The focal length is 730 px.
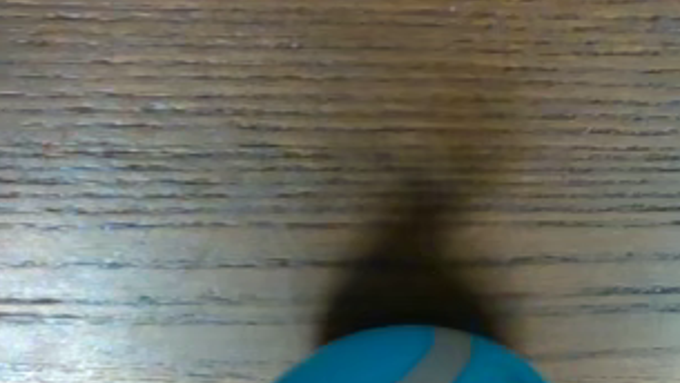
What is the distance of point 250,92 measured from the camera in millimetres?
110

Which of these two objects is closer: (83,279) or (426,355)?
(426,355)

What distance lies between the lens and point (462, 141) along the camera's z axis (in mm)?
108

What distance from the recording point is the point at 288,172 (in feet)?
0.377

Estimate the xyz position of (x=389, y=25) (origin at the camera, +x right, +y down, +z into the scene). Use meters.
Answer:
(0.007, -0.023, 0.102)

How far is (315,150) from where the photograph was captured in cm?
11.2

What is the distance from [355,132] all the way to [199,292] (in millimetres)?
41

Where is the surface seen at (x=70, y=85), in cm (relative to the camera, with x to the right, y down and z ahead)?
(-3.8, -1.5, 11.3)

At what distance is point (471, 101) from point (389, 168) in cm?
1.6

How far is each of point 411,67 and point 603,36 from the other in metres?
0.027

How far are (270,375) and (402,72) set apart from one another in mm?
63

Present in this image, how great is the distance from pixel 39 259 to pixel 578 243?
0.292 ft

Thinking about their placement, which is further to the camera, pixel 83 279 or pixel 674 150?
pixel 83 279

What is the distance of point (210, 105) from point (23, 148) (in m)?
0.031

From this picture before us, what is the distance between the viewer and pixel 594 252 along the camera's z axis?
0.372 ft

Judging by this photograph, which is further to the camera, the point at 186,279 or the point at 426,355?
the point at 186,279

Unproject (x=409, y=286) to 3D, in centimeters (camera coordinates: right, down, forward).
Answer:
(1.2, 1.6, 12.2)

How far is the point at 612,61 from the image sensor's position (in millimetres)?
99

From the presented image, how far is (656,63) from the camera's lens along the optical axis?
0.098m

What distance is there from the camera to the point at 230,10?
105mm

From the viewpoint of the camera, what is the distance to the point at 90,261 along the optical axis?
0.421ft
